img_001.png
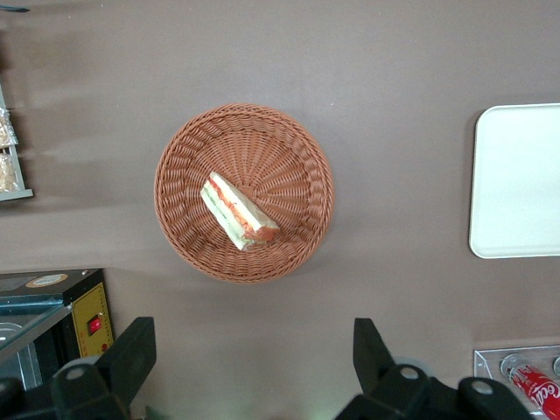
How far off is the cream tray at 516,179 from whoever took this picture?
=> About 58.7 cm.
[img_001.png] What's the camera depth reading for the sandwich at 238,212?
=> About 51.0 cm.
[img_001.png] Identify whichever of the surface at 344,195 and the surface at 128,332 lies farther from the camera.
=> The surface at 344,195.
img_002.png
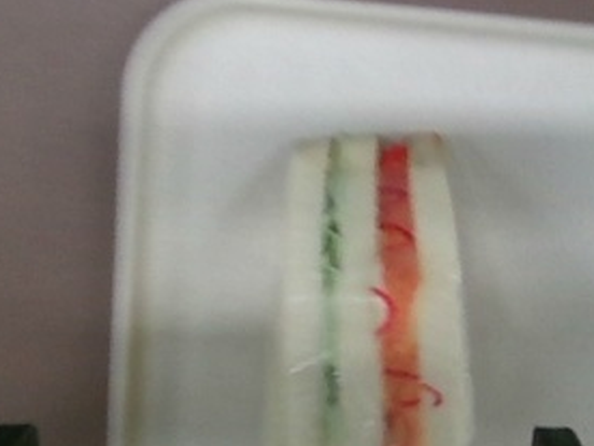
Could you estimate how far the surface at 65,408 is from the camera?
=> About 30.1 cm.
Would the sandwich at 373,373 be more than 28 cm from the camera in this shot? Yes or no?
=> No.
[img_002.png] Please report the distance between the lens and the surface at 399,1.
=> About 26.2 cm.
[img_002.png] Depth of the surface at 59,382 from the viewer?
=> About 29.9 cm.
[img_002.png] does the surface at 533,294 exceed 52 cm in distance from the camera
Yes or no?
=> No.
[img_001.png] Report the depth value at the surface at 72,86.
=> About 57.6 cm.
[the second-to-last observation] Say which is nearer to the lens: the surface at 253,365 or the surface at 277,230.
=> The surface at 277,230.
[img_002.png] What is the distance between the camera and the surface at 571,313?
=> About 28.4 cm.
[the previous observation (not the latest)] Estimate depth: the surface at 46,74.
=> About 57.3 cm.
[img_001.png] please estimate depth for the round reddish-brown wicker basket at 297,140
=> About 54.7 cm.
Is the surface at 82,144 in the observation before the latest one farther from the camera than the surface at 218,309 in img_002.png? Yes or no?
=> Yes.
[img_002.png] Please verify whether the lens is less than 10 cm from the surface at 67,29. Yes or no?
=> No.
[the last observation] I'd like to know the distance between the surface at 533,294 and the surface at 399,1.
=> About 10.8 cm.
